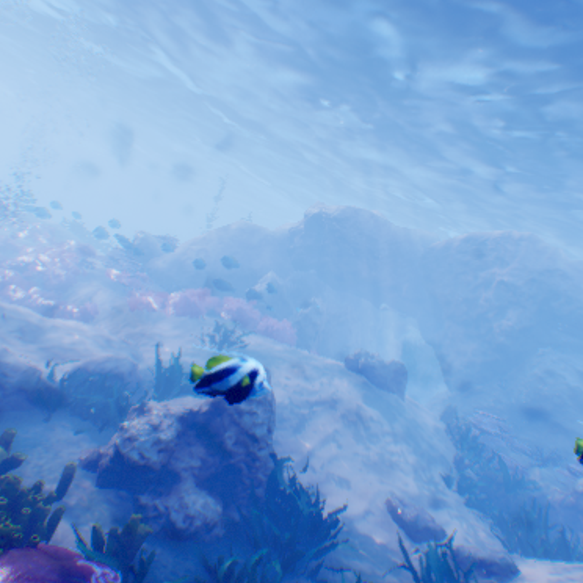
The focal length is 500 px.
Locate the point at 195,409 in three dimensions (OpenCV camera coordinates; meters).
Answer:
(-1.65, 1.98, 9.29)

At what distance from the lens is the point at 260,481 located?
8710 millimetres

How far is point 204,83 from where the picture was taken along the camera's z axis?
26.8 meters

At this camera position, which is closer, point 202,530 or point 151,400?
point 202,530

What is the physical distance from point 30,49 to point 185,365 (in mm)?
31540

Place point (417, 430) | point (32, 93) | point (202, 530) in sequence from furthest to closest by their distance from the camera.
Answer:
1. point (32, 93)
2. point (417, 430)
3. point (202, 530)

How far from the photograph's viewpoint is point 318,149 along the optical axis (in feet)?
98.8

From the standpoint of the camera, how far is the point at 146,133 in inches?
1818

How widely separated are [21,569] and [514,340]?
18.9m

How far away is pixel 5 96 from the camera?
57.1 metres

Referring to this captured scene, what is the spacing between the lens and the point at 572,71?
44.1 feet

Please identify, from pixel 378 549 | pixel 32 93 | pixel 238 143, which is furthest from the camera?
pixel 32 93

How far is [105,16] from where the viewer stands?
23109 millimetres

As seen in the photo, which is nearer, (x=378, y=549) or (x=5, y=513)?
(x=5, y=513)

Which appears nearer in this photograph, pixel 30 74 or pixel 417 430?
pixel 417 430

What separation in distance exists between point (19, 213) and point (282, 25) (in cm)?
1920

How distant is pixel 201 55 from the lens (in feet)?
75.9

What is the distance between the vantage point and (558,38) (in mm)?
12356

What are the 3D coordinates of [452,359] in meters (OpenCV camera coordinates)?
(6.88, 2.75, 21.62)

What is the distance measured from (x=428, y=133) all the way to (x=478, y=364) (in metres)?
10.1

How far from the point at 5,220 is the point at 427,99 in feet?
73.5

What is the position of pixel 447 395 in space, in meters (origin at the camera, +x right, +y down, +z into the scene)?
(6.61, 4.22, 21.64)

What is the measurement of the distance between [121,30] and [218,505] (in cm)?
2408
